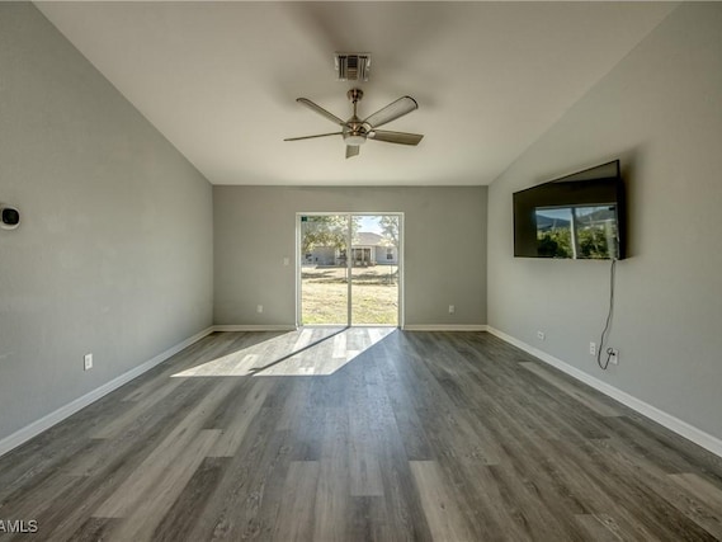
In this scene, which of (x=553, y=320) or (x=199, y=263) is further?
(x=199, y=263)

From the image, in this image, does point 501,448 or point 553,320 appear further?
point 553,320

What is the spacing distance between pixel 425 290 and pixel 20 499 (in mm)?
4771

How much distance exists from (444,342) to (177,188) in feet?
13.8

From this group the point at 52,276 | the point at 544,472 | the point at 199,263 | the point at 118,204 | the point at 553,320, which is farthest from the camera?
the point at 199,263

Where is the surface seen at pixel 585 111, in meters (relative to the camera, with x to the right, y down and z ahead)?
(2.19, -1.56, 3.08)

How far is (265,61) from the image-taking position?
2.65m

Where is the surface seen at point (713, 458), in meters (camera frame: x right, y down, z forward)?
(2.16, 1.15, 1.95)

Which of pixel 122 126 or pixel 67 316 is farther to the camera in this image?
pixel 122 126

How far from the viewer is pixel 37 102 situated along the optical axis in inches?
85.7

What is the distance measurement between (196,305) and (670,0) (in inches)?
224

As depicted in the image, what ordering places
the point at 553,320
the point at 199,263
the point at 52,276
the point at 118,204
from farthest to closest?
the point at 199,263, the point at 553,320, the point at 118,204, the point at 52,276

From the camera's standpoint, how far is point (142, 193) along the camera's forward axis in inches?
131

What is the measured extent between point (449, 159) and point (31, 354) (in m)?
4.68

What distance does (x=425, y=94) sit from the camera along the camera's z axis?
3.06 m

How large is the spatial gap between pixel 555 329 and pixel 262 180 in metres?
4.59

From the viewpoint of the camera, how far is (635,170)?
8.57 ft

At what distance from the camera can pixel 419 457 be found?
1926mm

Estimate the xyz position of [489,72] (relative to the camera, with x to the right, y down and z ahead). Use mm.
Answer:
(1140, -1766, 2803)

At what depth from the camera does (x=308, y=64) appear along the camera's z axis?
2.67 metres

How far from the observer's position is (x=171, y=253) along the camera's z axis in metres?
3.93

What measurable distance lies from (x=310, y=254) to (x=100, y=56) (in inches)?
136

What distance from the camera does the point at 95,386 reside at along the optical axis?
2677mm
